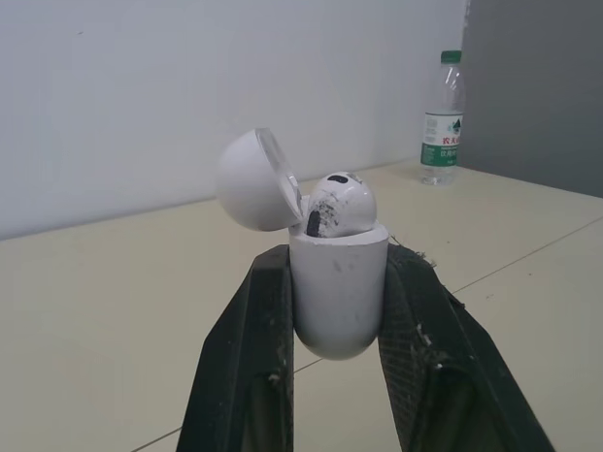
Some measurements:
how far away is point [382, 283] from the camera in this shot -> 3.1 inches
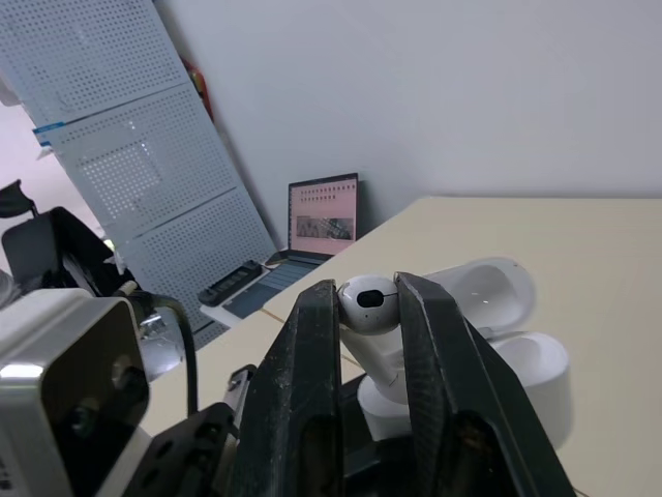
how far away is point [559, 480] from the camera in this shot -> 2.1 inches
